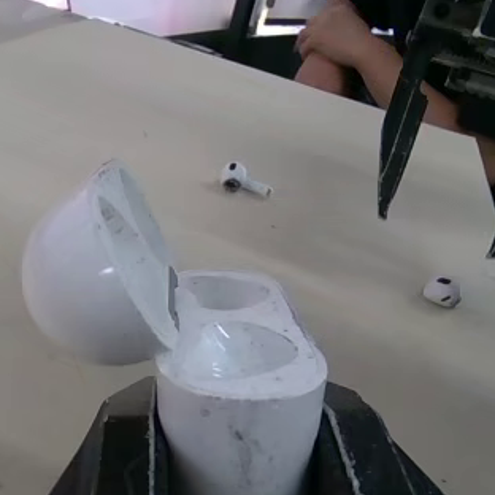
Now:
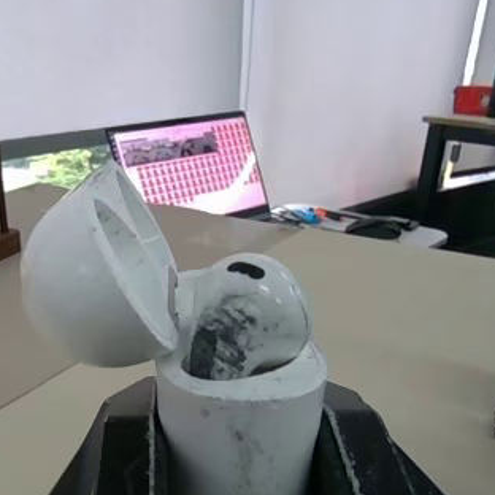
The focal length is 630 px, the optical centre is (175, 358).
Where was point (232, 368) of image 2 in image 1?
moved
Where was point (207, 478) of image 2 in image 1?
on the gripper
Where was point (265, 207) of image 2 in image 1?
[68, 11]
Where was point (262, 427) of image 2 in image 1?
moved
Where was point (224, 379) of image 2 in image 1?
moved
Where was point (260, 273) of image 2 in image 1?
moved
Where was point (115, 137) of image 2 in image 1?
out of view
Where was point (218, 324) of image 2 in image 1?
moved
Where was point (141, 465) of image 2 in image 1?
on the gripper
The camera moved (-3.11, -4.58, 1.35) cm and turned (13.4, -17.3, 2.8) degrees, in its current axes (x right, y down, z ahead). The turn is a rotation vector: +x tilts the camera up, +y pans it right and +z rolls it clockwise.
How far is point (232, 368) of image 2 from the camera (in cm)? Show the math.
Match in image 1: it moved, so can't triangulate
Depth ≈ 7.3 cm
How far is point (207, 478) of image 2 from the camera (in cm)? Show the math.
Match in image 1: it moves with the camera, so can't triangulate
Depth ≈ 7.4 cm
